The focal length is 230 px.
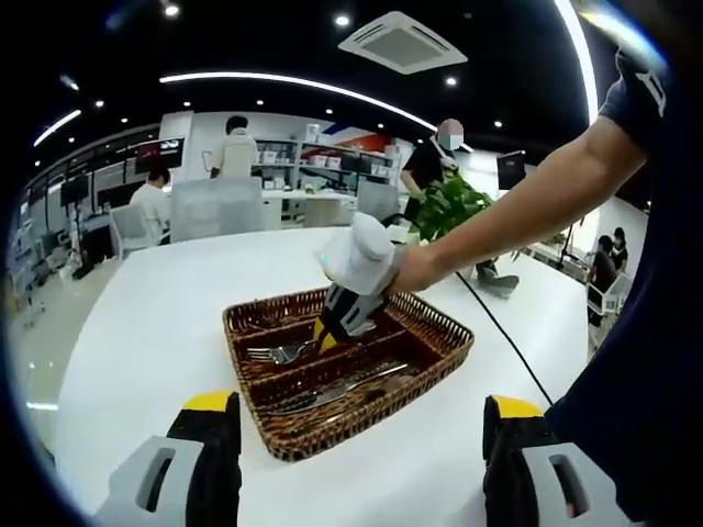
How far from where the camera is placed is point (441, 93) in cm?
249.7

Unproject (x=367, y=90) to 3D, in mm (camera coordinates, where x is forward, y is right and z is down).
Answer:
(2724, 46, -3072)

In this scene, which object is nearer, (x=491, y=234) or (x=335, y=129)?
(x=491, y=234)

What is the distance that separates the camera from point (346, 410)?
253mm

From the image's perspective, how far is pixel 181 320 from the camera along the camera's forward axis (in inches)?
13.28

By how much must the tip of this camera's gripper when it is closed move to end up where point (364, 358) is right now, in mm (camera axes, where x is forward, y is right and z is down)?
(191, 2, 54)

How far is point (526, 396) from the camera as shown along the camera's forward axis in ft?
0.929

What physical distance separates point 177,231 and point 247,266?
1.653ft

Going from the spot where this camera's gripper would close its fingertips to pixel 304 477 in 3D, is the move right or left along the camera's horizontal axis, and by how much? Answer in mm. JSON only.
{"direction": "left", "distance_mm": 57}

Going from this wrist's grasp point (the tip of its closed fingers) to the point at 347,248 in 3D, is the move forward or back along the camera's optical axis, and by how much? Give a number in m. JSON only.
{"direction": "forward", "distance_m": 0.098}

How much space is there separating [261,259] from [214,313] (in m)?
0.301

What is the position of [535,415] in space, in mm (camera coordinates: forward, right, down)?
(69, 75, 58)

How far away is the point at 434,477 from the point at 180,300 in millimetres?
551

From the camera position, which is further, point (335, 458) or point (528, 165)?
point (528, 165)

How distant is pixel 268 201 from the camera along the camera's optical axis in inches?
90.32

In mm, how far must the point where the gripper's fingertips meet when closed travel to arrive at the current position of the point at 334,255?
133

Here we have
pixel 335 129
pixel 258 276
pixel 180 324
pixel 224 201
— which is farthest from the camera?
pixel 335 129

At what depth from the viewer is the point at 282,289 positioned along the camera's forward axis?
508 mm

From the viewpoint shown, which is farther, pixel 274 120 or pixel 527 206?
pixel 274 120

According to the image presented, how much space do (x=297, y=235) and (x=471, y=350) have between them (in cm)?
80.5

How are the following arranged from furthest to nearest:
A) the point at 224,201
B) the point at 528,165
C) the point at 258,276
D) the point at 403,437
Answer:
the point at 528,165 → the point at 224,201 → the point at 258,276 → the point at 403,437

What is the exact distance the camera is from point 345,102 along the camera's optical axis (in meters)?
3.467

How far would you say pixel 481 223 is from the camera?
0.228 metres

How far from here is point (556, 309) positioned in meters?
0.625

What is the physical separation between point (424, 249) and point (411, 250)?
0.052ft

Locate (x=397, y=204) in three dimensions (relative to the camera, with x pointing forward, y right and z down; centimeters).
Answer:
(214.4, 31.6, -77.1)

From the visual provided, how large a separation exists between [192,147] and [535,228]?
16.646 feet
